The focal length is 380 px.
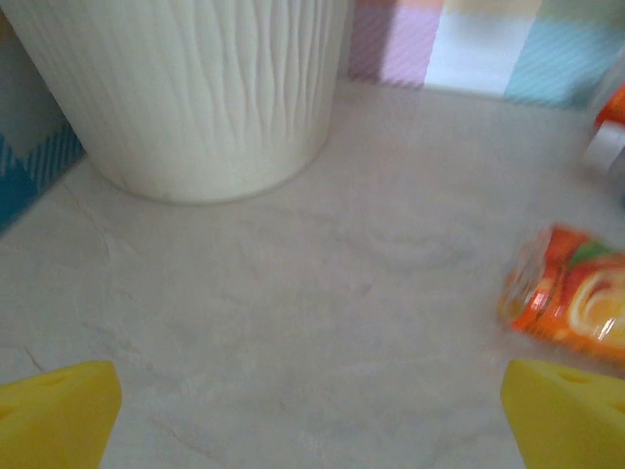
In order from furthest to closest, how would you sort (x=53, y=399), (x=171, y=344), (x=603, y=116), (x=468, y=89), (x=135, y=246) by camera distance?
(x=468, y=89) → (x=603, y=116) → (x=135, y=246) → (x=171, y=344) → (x=53, y=399)

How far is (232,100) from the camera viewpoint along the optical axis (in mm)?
235

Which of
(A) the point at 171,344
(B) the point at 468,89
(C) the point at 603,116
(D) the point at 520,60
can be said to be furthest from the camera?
(B) the point at 468,89

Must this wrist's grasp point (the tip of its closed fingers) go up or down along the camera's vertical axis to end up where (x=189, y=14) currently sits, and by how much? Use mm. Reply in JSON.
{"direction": "up", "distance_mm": 146}

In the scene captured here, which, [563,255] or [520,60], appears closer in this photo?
[563,255]

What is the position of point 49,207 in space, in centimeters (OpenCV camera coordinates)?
(-19.6, -2.1, 28.9)

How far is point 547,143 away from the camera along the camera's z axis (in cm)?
36.4

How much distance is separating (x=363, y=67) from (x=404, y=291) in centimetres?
29.5

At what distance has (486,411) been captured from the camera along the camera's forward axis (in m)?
0.20

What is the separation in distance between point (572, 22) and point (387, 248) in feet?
1.00

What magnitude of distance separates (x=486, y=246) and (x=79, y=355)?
10.61 inches

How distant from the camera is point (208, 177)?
278mm

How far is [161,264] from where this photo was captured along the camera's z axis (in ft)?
0.84

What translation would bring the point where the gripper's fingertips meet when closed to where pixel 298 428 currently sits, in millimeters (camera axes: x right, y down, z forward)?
(-5, 61, 97)

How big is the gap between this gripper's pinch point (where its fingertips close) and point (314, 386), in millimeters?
120

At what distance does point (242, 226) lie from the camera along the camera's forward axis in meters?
0.28

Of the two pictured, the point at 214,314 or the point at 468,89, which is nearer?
the point at 214,314

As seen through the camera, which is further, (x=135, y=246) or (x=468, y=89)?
(x=468, y=89)

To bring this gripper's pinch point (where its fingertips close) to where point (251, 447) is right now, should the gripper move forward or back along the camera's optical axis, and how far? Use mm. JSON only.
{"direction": "forward", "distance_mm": 91}

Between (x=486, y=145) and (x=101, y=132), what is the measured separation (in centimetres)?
32.6

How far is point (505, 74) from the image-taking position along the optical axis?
408 millimetres

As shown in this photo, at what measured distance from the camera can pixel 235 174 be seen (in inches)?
11.11

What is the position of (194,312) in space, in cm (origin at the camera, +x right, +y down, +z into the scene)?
(-6.8, 4.6, 23.2)

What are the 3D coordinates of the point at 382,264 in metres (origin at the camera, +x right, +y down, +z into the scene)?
(0.051, 0.019, 0.261)

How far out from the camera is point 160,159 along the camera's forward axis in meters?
0.26

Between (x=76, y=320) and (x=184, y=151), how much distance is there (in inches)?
4.88

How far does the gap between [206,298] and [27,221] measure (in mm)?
156
